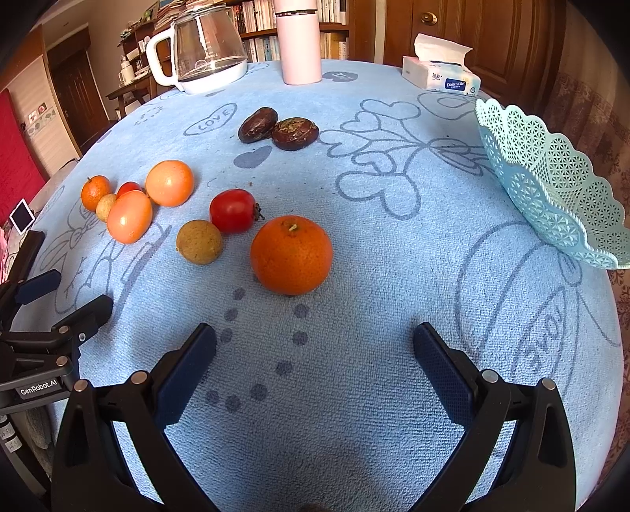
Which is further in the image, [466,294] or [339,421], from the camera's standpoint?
[466,294]

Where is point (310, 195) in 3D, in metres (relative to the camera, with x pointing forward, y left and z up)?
(0.161, 0.002, 0.042)

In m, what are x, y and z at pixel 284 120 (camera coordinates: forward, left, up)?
(0.191, 0.025, 0.123)

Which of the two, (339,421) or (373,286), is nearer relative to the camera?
(339,421)

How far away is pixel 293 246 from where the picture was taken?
0.102 metres

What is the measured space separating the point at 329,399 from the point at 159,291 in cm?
11.1

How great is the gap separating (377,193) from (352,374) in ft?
0.385

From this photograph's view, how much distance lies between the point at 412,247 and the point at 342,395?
89 millimetres

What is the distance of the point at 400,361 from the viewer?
98mm

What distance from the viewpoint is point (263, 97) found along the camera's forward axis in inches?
10.84

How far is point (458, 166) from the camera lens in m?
0.177

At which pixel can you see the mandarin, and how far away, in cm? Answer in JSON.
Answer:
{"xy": [291, 255], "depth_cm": 10.2}

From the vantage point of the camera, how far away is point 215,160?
0.647 ft

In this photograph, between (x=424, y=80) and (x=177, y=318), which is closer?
(x=177, y=318)

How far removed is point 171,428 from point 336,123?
0.274 meters

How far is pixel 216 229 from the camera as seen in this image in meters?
0.130

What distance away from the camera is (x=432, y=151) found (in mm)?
190

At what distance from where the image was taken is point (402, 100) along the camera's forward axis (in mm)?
256

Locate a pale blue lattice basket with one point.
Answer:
(551, 181)
